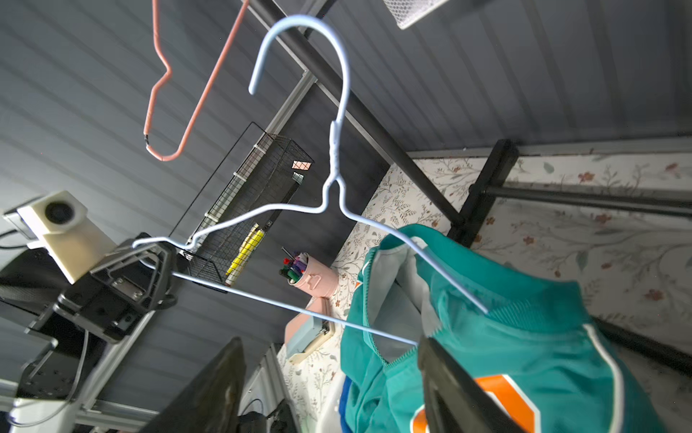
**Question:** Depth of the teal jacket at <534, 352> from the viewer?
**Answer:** 7.4 inches

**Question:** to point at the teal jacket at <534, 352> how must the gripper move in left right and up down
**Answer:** right by 6.0 inches, down by 3.4 inches

